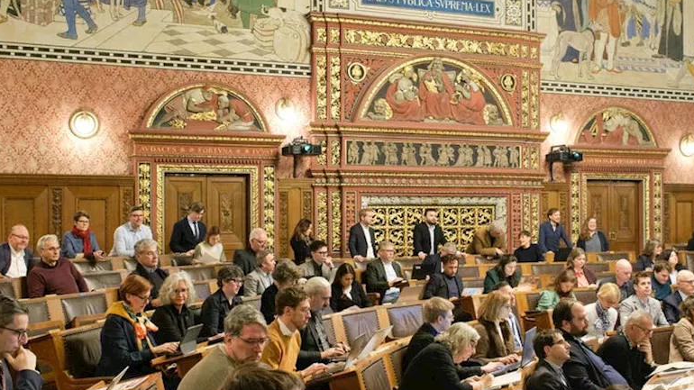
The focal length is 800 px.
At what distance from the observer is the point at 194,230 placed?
1210 centimetres

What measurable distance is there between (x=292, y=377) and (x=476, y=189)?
1296 cm

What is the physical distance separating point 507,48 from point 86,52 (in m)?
7.79

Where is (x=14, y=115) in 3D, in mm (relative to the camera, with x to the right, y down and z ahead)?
(-5136, -1222, 12568)

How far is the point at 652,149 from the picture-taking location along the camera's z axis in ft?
55.2

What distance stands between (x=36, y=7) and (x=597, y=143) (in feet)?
35.6

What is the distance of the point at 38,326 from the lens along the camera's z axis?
22.3 feet

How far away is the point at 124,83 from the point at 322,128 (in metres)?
3.39

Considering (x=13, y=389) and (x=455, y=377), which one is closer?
(x=13, y=389)

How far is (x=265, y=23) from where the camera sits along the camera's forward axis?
1406 cm

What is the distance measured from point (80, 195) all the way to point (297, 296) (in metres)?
8.30

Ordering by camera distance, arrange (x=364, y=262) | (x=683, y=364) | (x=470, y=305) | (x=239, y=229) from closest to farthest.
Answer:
(x=683, y=364), (x=470, y=305), (x=364, y=262), (x=239, y=229)

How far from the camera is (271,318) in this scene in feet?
23.1

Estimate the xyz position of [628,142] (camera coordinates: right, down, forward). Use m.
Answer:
(5.88, -1.09, 16.78)

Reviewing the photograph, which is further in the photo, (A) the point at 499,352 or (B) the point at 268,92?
(B) the point at 268,92

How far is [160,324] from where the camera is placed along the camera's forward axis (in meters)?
6.52

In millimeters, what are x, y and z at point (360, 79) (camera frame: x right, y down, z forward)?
(253, -2072, 14561)

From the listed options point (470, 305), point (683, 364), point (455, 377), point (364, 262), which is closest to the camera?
point (455, 377)

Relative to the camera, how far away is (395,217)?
14617 mm

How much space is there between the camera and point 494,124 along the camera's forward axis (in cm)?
1547

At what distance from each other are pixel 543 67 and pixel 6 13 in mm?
9842

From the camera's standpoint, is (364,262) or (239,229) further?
(239,229)

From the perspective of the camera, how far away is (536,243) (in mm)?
14030
